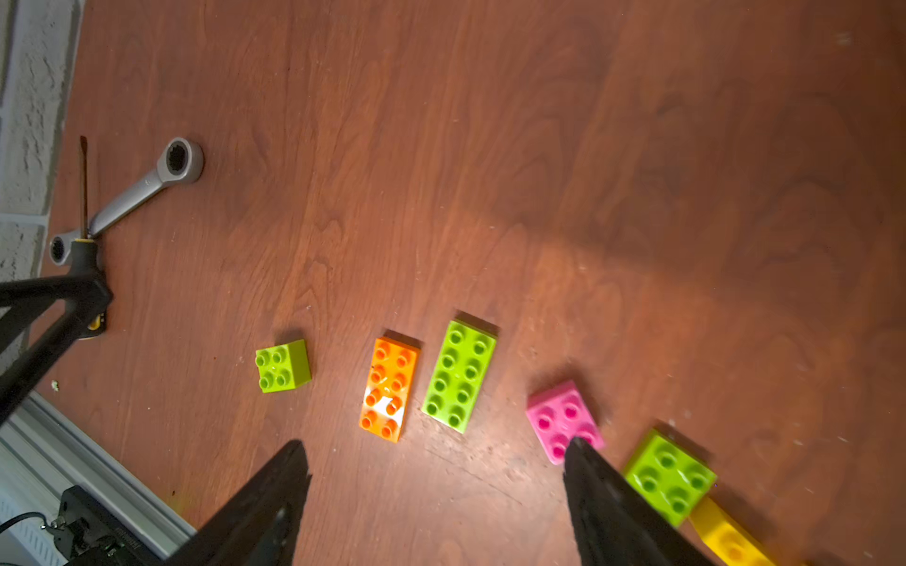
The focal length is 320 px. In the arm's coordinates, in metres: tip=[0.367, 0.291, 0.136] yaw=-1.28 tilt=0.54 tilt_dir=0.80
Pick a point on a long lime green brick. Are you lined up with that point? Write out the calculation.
Long lime green brick: at (467, 350)
Going straight down, the gripper lands at: (494, 360)
Error right in the picture: about -0.017 m
Error up in the picture: about 0.007 m
Picture right, in the arm's axes = (cos(yaw), sin(yaw)) = (cos(-1.28), sin(-1.28)) = (0.287, -0.958)
Picture up, in the arm's axes = (-sin(yaw), cos(yaw)) = (0.958, 0.287)
Move = error right * picture right + error up * picture up = -0.017 * (0.287, -0.958) + 0.007 * (0.958, 0.287) = (0.002, 0.018) m
Target = tip + move = (0.367, 0.291) + (0.002, 0.018) = (0.369, 0.309) m
Distance to move = sqrt(0.002^2 + 0.018^2) = 0.018 m
Lined up (within 0.02 m)? 0.018 < 0.02, so yes
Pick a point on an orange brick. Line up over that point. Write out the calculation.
Orange brick: at (394, 358)
Going straight down, the gripper lands at: (494, 360)
Error right in the picture: about -0.068 m
Error up in the picture: about -0.001 m
Picture right, in the arm's axes = (cos(yaw), sin(yaw)) = (cos(-1.28), sin(-1.28)) = (0.287, -0.958)
Picture up, in the arm's axes = (-sin(yaw), cos(yaw)) = (0.958, 0.287)
Move = error right * picture right + error up * picture up = -0.068 * (0.287, -0.958) + (-0.001) * (0.958, 0.287) = (-0.020, 0.065) m
Target = tip + move = (0.367, 0.291) + (-0.020, 0.065) = (0.347, 0.356) m
Distance to move = sqrt((-0.020)^2 + 0.065^2) = 0.068 m
Lined up to begin with (within 0.02 m)? 0.068 >= 0.02, so no
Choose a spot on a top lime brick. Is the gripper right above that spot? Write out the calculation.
Top lime brick: at (665, 474)
Going straight down, the gripper lands at: (494, 360)
Error right in the picture: about 0.095 m
Error up in the picture: about -0.049 m
Picture right, in the arm's axes = (cos(yaw), sin(yaw)) = (cos(-1.28), sin(-1.28)) = (0.287, -0.958)
Picture up, in the arm's axes = (-sin(yaw), cos(yaw)) = (0.958, 0.287)
Move = error right * picture right + error up * picture up = 0.095 * (0.287, -0.958) + (-0.049) * (0.958, 0.287) = (-0.020, -0.105) m
Target = tip + move = (0.367, 0.291) + (-0.020, -0.105) = (0.347, 0.186) m
Distance to move = sqrt((-0.020)^2 + (-0.105)^2) = 0.107 m
Lined up (within 0.02 m)? 0.107 >= 0.02, so no
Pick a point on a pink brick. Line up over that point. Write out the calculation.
Pink brick: at (558, 413)
Going straight down, the gripper lands at: (494, 360)
Error right in the picture: about 0.040 m
Error up in the picture: about -0.021 m
Picture right, in the arm's axes = (cos(yaw), sin(yaw)) = (cos(-1.28), sin(-1.28)) = (0.287, -0.958)
Picture up, in the arm's axes = (-sin(yaw), cos(yaw)) = (0.958, 0.287)
Move = error right * picture right + error up * picture up = 0.040 * (0.287, -0.958) + (-0.021) * (0.958, 0.287) = (-0.009, -0.044) m
Target = tip + move = (0.367, 0.291) + (-0.009, -0.044) = (0.358, 0.247) m
Distance to move = sqrt((-0.009)^2 + (-0.044)^2) = 0.045 m
Lined up to begin with (within 0.02 m)? 0.045 >= 0.02, so no
